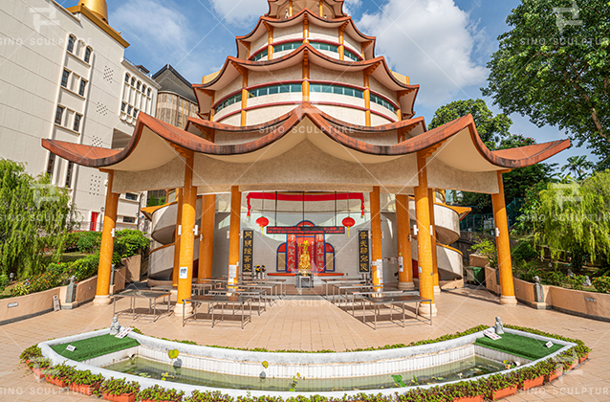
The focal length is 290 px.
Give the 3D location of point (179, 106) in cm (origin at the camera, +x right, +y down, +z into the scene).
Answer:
(-2437, -1836, 5664)

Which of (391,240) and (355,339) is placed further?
(391,240)

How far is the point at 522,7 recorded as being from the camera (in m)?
20.8

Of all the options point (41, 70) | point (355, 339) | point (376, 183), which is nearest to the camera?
point (355, 339)

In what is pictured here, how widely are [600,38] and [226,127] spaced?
21.2 meters

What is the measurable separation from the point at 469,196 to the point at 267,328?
35.9 m

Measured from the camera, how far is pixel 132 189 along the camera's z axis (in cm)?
1383

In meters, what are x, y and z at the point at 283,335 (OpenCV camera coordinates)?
(-0.65, 4.07, 9.06)

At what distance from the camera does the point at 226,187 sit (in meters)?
14.5

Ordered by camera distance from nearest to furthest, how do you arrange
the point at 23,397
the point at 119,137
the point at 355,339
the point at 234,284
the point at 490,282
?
the point at 23,397, the point at 355,339, the point at 234,284, the point at 490,282, the point at 119,137

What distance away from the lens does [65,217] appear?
14.6 metres

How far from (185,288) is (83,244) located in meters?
16.0

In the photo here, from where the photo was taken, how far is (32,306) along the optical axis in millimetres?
11308

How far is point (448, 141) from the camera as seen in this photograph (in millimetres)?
10767

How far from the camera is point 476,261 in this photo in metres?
21.5

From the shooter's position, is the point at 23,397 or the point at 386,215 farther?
the point at 386,215

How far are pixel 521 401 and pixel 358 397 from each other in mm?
2966

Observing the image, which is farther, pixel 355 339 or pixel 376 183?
pixel 376 183

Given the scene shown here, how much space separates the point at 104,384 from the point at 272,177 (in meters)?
8.00

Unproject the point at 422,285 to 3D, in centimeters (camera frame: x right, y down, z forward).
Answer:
(450, 323, 1137)

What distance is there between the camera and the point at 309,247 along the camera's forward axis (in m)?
20.1

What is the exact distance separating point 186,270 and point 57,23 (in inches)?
1441

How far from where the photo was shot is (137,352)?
26.2 ft
